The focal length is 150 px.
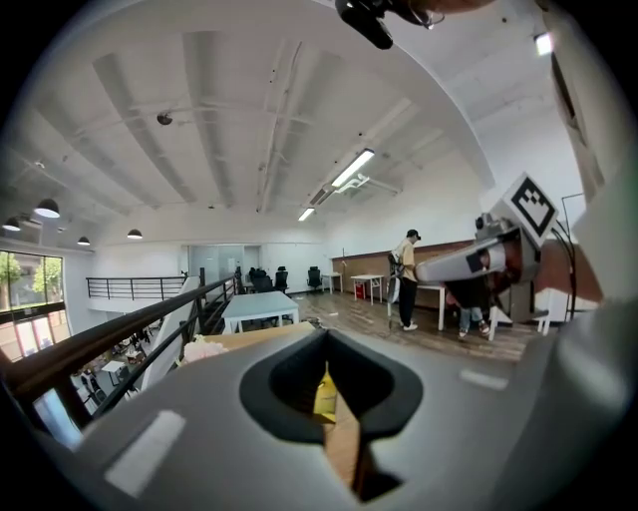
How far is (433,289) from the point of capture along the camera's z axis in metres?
2.706

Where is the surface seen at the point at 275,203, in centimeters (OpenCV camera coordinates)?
(-166.2, -189.0, 510.8)

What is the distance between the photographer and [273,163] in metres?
2.894

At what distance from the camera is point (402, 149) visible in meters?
2.315

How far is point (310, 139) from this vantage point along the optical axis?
94.14 inches

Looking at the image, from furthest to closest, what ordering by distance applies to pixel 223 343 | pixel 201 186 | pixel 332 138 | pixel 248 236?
1. pixel 248 236
2. pixel 201 186
3. pixel 332 138
4. pixel 223 343

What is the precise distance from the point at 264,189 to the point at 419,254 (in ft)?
13.799

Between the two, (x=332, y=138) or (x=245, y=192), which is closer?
(x=332, y=138)

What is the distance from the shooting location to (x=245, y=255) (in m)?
5.782

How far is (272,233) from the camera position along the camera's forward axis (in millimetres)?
5686

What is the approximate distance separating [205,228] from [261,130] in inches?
170.62

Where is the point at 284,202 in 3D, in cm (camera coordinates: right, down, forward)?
(-132.3, -190.1, 507.7)

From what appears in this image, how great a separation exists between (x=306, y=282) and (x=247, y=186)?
4.067 meters

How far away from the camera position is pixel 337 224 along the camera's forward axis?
575.6 centimetres

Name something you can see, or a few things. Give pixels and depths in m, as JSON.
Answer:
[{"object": "yellow tray", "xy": [324, 394], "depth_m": 0.405}]

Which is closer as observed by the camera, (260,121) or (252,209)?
(260,121)

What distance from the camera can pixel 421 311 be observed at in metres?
2.812

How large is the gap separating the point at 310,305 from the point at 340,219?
3.306 metres
